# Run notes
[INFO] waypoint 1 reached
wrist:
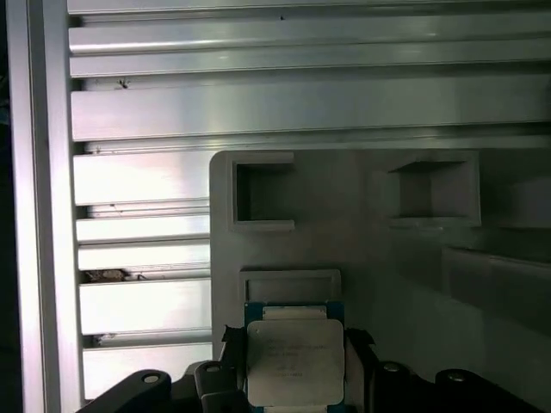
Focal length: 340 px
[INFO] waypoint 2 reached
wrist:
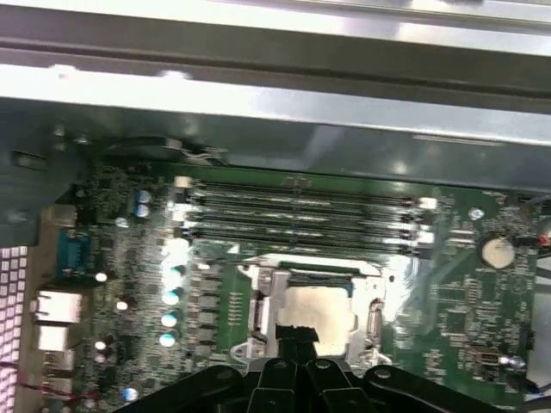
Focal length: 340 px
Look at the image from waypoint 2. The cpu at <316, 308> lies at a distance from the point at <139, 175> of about fourteen centimetres.
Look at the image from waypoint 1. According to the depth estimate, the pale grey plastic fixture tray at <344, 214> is twenty-one centimetres from the camera.
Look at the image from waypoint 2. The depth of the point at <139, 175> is twenty-two centimetres.
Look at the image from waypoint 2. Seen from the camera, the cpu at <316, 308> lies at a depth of twenty-two centimetres.
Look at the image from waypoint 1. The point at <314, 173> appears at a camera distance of twenty-one centimetres.
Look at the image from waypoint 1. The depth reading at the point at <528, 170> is twenty-one centimetres.
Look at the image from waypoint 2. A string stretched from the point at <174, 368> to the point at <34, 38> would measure twenty-one centimetres.
